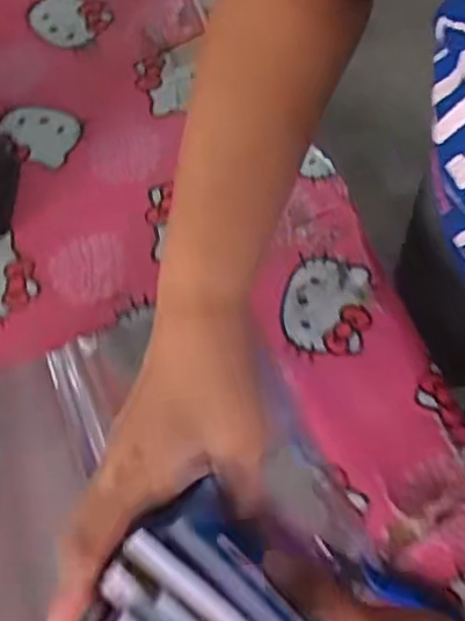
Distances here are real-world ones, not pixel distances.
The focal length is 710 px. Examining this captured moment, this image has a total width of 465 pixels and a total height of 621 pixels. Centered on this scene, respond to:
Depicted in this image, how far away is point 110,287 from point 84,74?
0.741ft

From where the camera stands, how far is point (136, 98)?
2.155 ft

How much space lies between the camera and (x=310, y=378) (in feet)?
1.892

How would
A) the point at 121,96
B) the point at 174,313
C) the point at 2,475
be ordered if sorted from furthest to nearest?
the point at 121,96
the point at 2,475
the point at 174,313

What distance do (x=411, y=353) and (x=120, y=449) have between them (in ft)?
1.020

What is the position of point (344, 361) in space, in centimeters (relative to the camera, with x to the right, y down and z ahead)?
(8.7, 3.7, 58.3)

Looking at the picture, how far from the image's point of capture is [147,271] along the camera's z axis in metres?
0.606

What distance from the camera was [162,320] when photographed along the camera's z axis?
0.342 metres

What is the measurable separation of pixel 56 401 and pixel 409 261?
363 millimetres

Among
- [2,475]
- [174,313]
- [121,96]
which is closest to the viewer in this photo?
[174,313]

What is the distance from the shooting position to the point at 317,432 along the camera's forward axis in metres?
0.566

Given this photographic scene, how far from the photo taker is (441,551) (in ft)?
1.792

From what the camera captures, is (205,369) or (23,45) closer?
(205,369)

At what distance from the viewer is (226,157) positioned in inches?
13.44

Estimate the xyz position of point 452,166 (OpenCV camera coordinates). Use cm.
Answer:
(8.6, -5.7, 27.9)

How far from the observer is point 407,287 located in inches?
28.32

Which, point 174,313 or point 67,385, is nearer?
point 174,313

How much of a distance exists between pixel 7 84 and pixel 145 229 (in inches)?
8.43

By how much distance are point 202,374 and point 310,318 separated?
263mm

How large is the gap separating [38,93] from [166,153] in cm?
14.6

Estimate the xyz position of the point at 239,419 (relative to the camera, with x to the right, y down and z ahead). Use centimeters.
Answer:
(0.3, 5.0, 35.5)

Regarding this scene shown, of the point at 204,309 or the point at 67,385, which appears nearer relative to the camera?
the point at 204,309

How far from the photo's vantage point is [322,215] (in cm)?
62.6
